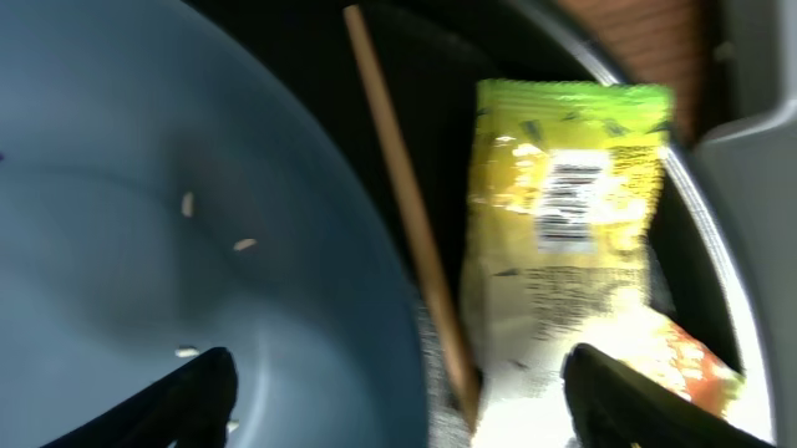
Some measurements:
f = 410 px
Q1. For alignment with the thin wooden stick, how should the TCP move across and up or down in its own frame? (Unit: centimeters) Leave out the unit. Positive means right and up.
A1. [1.1, 0.1]

Q2. Along the approach axis only, how far from the fingertips to the thin wooden stick? (Unit: centimeters) Leave out the unit.
A2. 3.0

